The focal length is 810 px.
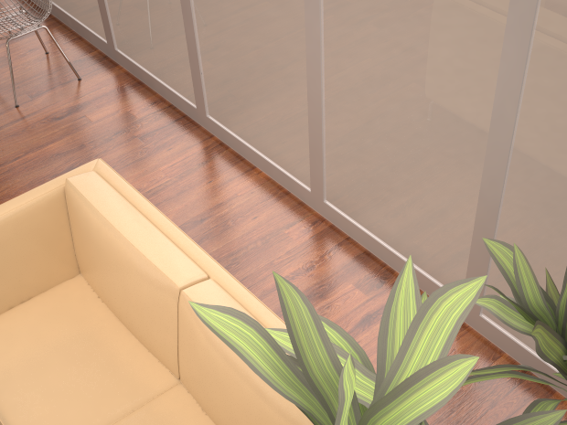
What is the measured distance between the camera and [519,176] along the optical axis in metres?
2.91

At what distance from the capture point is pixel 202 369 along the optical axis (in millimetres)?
2685

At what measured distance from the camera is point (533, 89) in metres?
2.68

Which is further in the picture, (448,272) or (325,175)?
(325,175)

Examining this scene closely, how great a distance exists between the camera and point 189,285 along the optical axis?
2728mm

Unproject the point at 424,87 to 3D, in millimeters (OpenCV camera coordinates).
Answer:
(538, -475, 3100)

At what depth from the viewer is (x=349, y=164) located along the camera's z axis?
3751mm

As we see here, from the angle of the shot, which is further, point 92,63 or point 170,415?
point 92,63

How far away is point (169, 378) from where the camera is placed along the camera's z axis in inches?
117

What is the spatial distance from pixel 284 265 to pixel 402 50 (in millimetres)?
1281

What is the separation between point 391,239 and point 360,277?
0.80 feet

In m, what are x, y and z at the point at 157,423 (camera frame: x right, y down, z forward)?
(-0.44, 0.74, 2.80)

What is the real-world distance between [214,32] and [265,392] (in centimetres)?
232

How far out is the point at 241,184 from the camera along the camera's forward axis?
14.5ft

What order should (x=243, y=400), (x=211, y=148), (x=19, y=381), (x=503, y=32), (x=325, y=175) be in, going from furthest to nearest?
1. (x=211, y=148)
2. (x=325, y=175)
3. (x=19, y=381)
4. (x=503, y=32)
5. (x=243, y=400)

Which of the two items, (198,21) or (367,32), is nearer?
(367,32)

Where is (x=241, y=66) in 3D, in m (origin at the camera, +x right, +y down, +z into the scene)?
(-0.21, -0.74, 4.12)

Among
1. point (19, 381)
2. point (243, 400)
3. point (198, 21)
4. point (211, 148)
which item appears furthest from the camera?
point (211, 148)

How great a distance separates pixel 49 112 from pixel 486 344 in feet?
9.89

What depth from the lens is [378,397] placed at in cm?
108

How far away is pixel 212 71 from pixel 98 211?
1605 millimetres

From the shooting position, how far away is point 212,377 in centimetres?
264

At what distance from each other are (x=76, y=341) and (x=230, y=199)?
4.75ft
